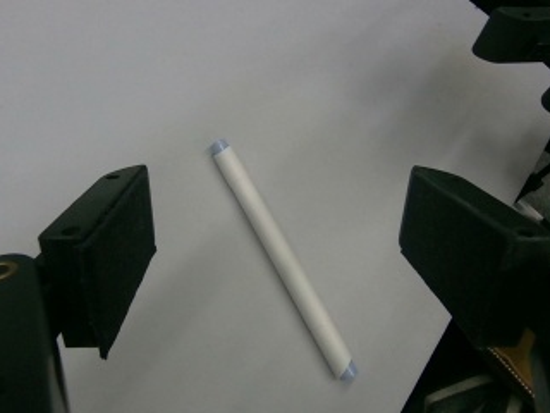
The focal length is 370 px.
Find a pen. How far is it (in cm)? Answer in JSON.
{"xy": [281, 257], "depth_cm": 20.7}
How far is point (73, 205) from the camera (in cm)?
8.4
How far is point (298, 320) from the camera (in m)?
0.201
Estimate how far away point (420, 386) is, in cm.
20.2
